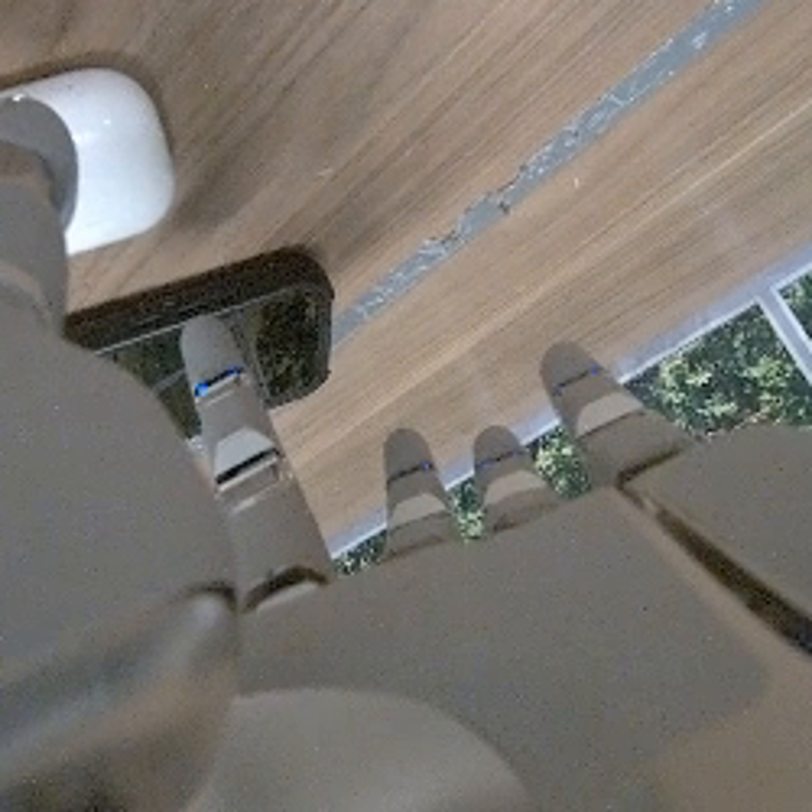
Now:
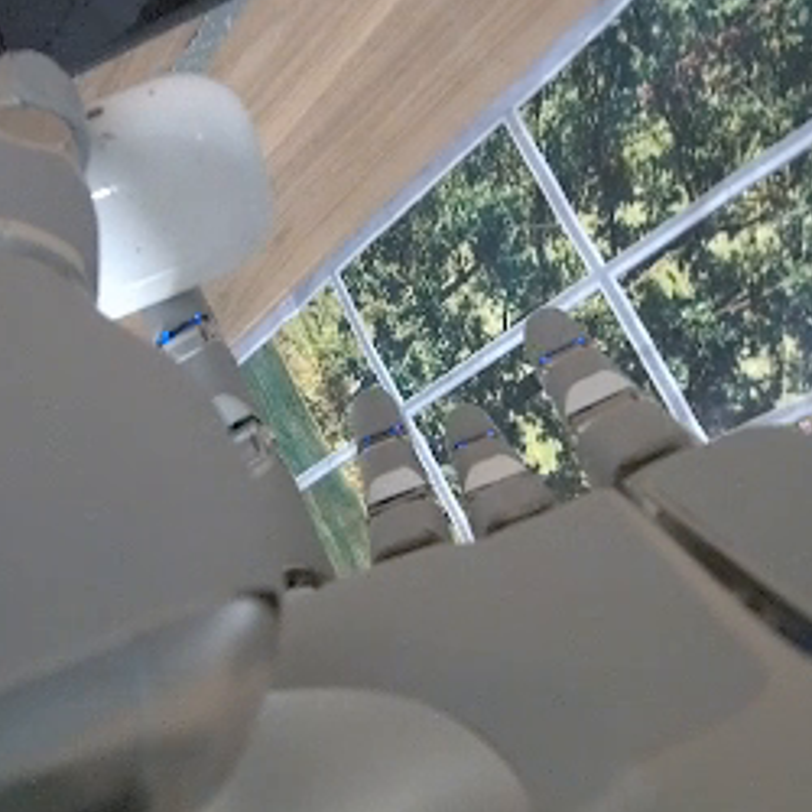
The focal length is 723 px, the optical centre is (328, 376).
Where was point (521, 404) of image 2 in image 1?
hidden
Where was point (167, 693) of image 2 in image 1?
moved
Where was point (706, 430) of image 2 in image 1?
out of view
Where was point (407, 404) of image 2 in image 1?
hidden
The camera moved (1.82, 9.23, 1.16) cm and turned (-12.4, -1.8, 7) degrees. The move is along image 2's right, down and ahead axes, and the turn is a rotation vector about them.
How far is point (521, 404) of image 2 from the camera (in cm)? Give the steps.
Same point in image 1: hidden, so can't triangulate
Estimated depth ~ 55.1 cm
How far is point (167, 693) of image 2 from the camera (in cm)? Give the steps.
Same point in image 1: it moved, so can't triangulate
Estimated depth ~ 4.6 cm
